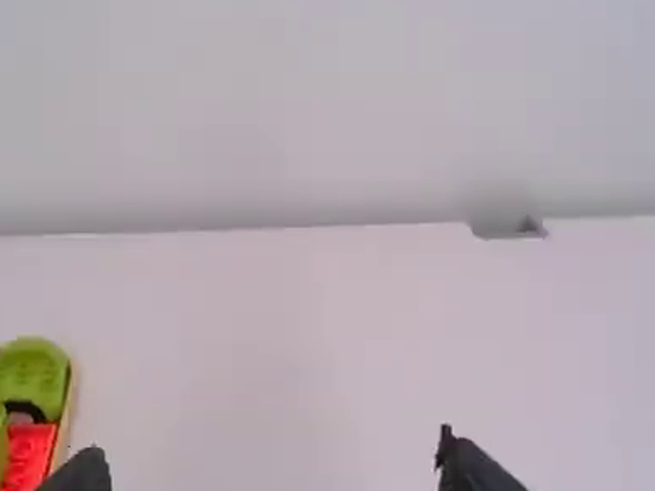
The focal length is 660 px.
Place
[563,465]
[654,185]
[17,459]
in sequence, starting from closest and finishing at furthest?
[17,459] < [563,465] < [654,185]

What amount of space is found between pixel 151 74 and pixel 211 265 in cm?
16.6

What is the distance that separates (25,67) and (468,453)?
1.739 feet

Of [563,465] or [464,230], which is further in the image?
[464,230]

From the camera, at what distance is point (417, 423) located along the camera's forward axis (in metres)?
0.404

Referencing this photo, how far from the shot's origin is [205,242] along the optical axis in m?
0.565

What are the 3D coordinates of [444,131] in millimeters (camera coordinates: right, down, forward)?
(104, -103, 598)

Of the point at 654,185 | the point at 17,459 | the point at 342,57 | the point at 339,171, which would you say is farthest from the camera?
the point at 654,185

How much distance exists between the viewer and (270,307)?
1.612 feet

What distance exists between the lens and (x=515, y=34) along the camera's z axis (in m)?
0.562

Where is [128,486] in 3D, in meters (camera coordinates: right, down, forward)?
(-0.109, 0.132, 0.349)

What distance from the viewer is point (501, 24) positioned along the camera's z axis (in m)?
0.556

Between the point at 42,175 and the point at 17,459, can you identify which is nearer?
the point at 17,459

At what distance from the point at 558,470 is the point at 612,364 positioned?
0.365ft

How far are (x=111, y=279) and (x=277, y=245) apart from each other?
0.467 feet

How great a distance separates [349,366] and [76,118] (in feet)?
1.024

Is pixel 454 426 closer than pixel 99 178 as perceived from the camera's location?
Yes

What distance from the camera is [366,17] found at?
21.09 inches

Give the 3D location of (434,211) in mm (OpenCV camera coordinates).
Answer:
(102, -32, 640)

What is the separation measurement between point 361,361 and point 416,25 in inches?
11.12

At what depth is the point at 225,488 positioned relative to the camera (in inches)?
13.93

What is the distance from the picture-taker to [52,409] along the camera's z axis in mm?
367

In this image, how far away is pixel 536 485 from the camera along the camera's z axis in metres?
0.371
